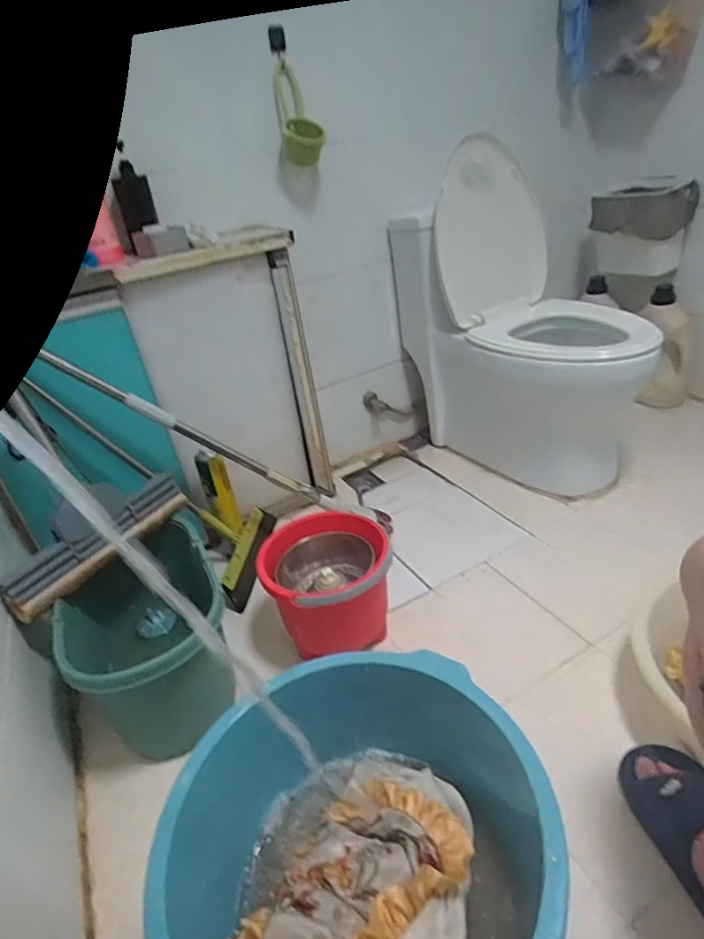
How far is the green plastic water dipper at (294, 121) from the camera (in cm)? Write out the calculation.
Endpoints: (282, 57), (299, 167)
Real size ≈ 23.6 cm
Size in the image = √((299 − 282)² + (167 − 57)²) = 111 px
Focal length ≈ 520 px
Distance from the camera = focal length × real size ÷ size in the image = 520 × 23.6 ÷ 111 = 110.6 cm
